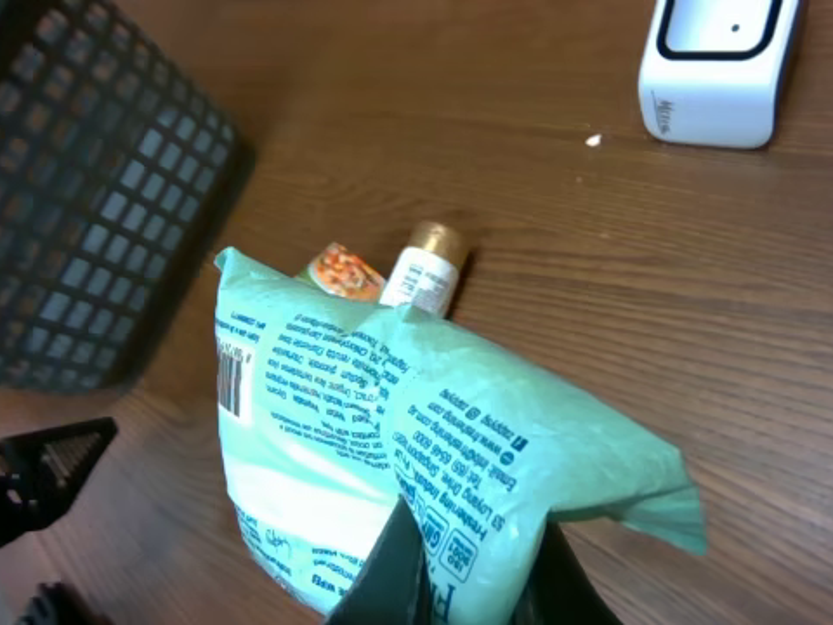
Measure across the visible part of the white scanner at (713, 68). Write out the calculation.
Physical span: about 9.0 cm
Opposite edges: (642, 63), (785, 75)
Apparent span = sqrt((785 - 642)^2 + (75 - 63)^2) = 144 px
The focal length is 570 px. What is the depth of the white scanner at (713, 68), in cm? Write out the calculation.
Distance from the camera = focal length * physical span / apparent span = 570 * 9.0 / 144 = 35.6 cm
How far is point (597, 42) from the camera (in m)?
0.50
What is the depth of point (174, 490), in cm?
53.5
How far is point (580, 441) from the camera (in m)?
0.08
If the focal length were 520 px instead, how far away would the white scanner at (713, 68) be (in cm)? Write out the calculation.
Distance from the camera = focal length * physical span / apparent span = 520 * 9.0 / 144 = 32.5 cm
